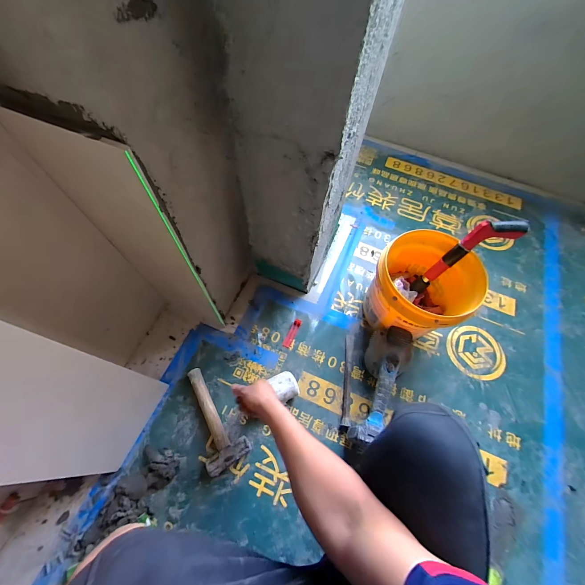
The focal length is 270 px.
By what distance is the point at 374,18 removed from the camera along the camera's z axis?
0.30 m

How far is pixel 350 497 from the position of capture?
1.137 feet

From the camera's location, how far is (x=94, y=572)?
25.8 cm

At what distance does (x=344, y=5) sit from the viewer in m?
0.28

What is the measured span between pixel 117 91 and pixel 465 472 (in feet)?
1.79

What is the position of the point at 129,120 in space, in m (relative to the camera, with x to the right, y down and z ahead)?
(-0.177, -0.186, 0.292)

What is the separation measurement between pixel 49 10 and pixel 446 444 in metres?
0.55

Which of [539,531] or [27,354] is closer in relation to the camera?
[27,354]

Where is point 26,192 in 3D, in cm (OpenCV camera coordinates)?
(-37.6, -14.1, 38.1)

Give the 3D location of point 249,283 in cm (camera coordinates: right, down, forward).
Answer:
(-13.3, -2.7, 84.5)

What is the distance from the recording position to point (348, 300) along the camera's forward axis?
0.84 m

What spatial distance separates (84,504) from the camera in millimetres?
597

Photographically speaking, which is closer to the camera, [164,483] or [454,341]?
[164,483]

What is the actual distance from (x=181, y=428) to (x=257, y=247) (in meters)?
0.50

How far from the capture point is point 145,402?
660 millimetres

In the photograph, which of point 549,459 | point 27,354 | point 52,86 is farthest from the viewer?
point 549,459

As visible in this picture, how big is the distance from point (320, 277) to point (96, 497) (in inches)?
30.85

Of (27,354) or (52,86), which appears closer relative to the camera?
(52,86)

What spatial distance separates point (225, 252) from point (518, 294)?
92.9 centimetres

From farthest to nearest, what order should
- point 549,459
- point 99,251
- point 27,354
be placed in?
point 549,459 > point 99,251 > point 27,354

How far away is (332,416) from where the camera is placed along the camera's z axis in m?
0.70

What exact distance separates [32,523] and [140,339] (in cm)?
42.6

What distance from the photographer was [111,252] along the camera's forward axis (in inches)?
22.00
